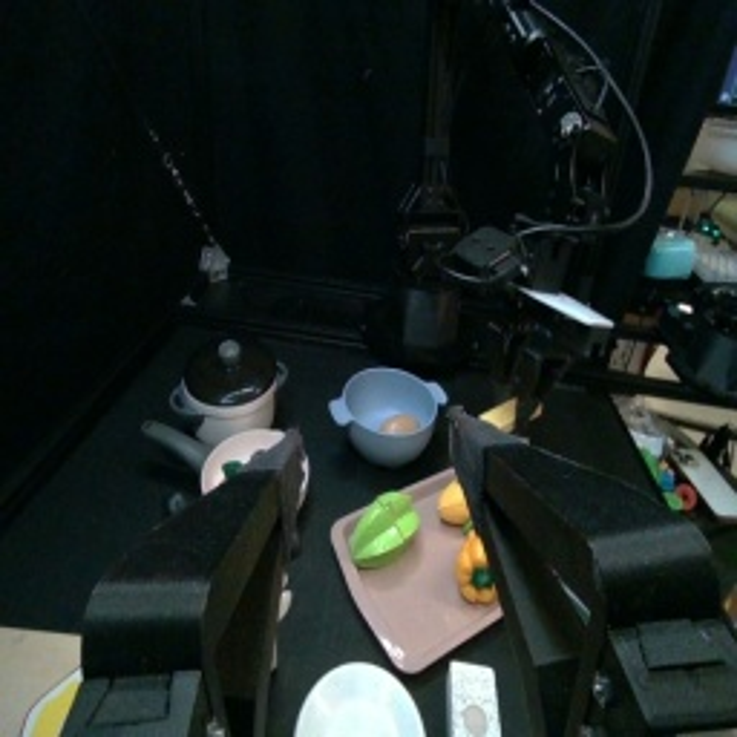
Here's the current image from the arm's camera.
The camera is separated from the spot at column 675, row 600 by 7.1 cm.
Along the camera's viewing axis, the spot at column 116, row 623 is 6.9 cm out.
Looking through the camera, the spot at column 93, row 672 is about 6.9 cm away.
From where the picture was taken, the spot at column 617, row 571 is about 7.1 cm away.
The spot at column 629, row 623 has a depth from the camera of 7.1 cm.
The camera's distance to the spot at column 675, row 574 comes out to 7.1 cm.
As far as I can tell, the spot at column 631, row 585 is 7.1 cm from the camera.
